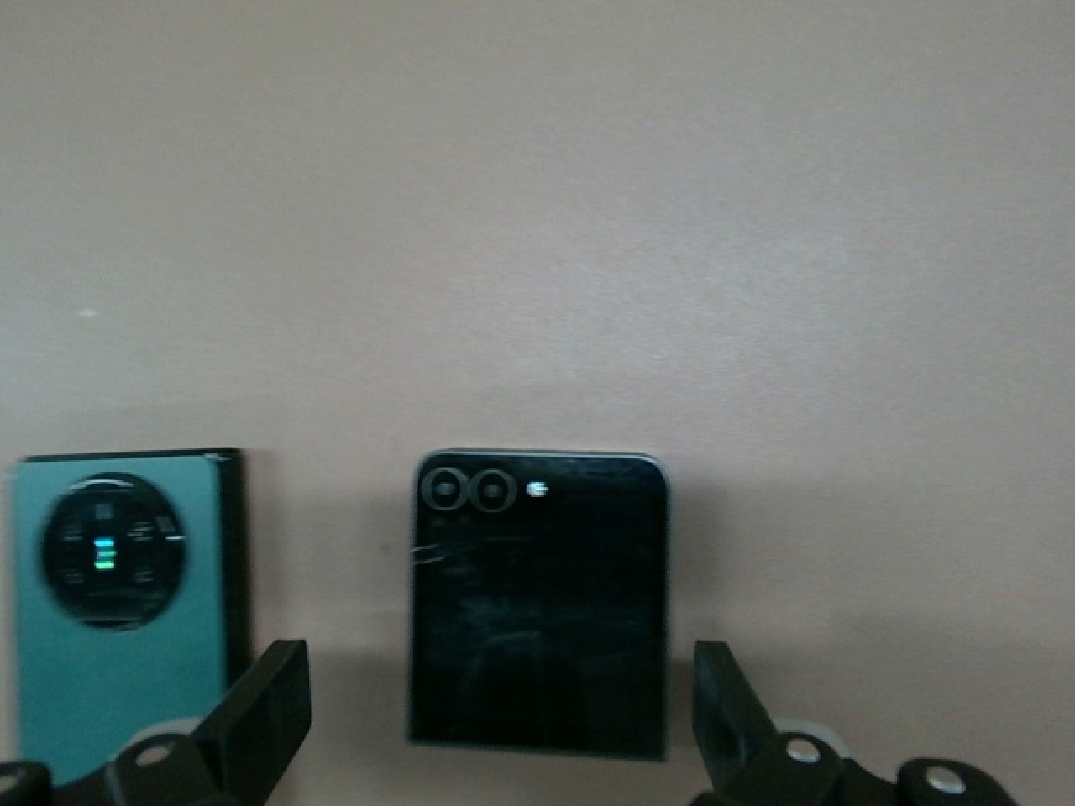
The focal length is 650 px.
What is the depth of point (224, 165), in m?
0.202
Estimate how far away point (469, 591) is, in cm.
17.9
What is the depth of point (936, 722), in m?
0.179
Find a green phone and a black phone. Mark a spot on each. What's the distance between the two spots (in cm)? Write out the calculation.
Green phone: at (116, 588), depth ≈ 19.3 cm
Black phone: at (540, 607), depth ≈ 17.7 cm
Difference in the image plane ≈ 12.7 cm
Depth difference = 19.3 - 17.7 = 1.6 cm
Total distance = √(difference in the image plane² + depth difference²) = √(12.7² + 1.6²) = 12.8 cm
